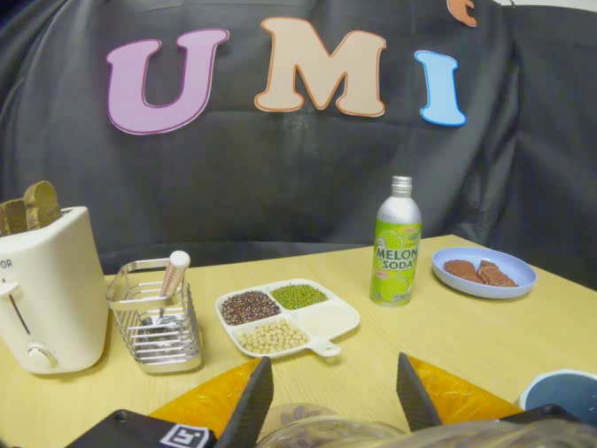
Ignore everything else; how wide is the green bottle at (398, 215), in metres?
Roughly 0.054 m.

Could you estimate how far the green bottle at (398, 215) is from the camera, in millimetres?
Close to 339 mm.

